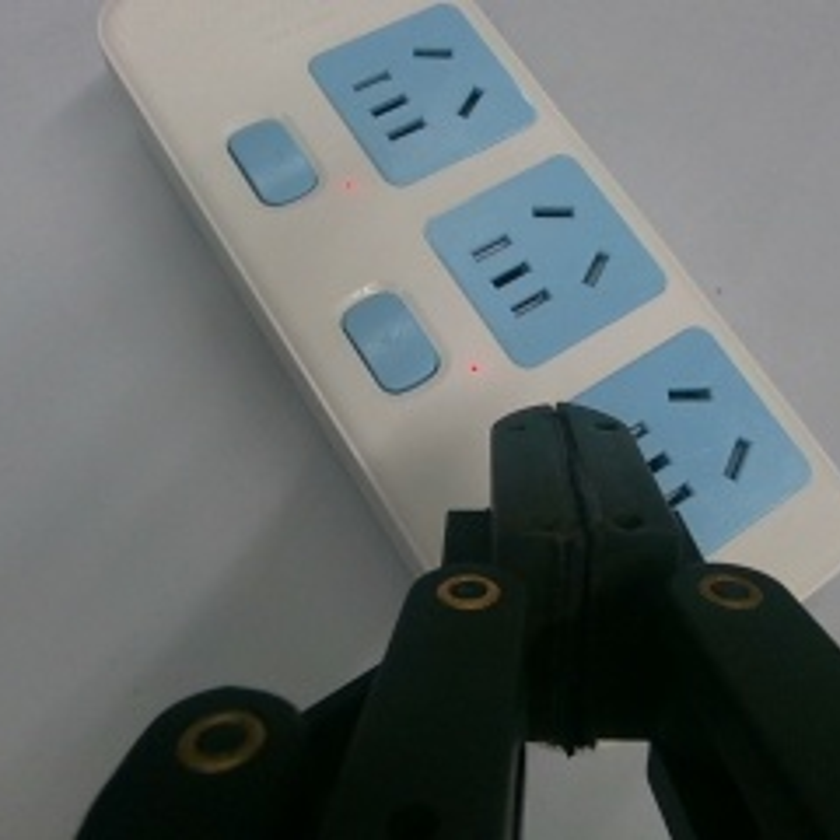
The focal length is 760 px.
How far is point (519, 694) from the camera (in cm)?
6.1
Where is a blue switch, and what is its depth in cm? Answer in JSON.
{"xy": [267, 155], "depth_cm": 13.9}
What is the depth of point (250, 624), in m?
0.142
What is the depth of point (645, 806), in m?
0.140
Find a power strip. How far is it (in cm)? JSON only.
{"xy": [470, 288], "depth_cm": 13.5}
